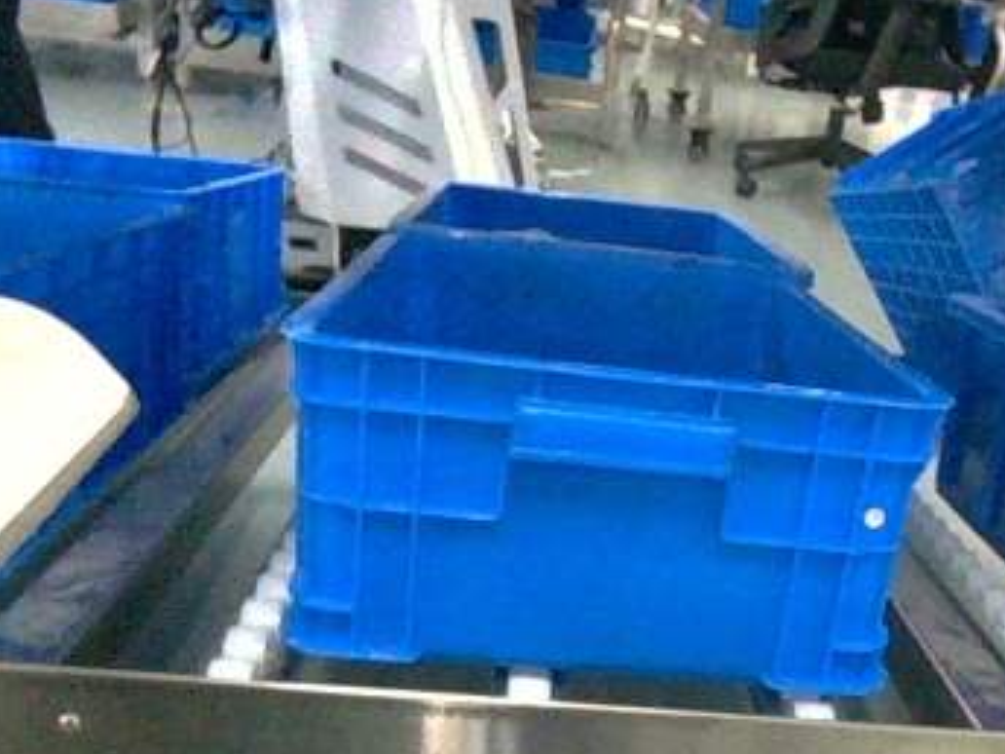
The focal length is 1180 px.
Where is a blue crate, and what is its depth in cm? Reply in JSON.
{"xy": [582, 457], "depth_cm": 53.0}
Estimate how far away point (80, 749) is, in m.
0.529
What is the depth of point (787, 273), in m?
0.948
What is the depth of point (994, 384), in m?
0.926
